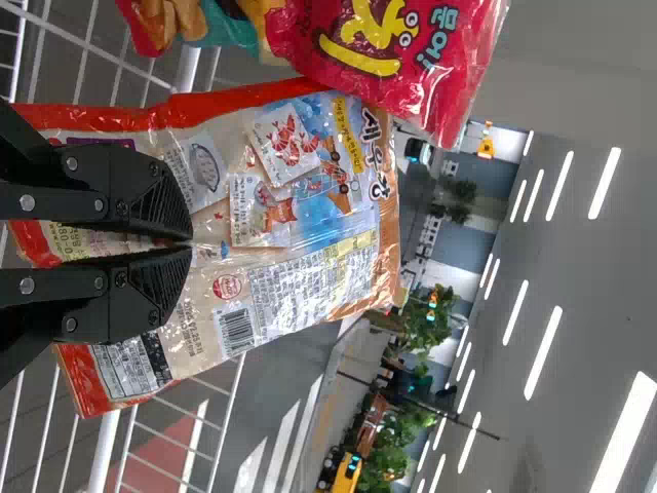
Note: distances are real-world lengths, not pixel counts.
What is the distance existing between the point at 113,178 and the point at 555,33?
1.309 metres

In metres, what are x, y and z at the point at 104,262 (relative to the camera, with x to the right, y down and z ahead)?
(-0.082, 0.007, 0.148)

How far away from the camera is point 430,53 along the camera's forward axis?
0.645 ft

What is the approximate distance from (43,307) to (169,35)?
15.2 cm

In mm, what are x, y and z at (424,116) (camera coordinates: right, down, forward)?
(51, -66, 211)

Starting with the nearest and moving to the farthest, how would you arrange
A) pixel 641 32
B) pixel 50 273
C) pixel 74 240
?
1. pixel 50 273
2. pixel 74 240
3. pixel 641 32

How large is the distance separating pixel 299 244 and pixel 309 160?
0.047 meters

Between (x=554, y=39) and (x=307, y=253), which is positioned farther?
(x=554, y=39)

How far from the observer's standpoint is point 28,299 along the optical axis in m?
0.112

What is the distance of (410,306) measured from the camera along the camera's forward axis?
26.449 feet

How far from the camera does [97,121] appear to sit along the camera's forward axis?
192 mm

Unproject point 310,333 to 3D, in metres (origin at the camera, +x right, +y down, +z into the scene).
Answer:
(-0.203, 1.074, 4.782)

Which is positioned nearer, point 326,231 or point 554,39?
point 326,231

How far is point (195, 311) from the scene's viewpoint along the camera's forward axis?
214mm

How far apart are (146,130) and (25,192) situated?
97 millimetres

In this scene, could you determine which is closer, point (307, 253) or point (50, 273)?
point (50, 273)

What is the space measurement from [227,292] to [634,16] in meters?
1.332

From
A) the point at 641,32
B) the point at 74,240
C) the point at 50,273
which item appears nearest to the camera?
the point at 50,273

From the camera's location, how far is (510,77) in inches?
50.30

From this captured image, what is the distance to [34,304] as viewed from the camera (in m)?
0.123

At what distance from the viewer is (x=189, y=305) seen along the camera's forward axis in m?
0.213

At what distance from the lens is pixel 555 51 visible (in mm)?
1100

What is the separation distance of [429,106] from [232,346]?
169mm
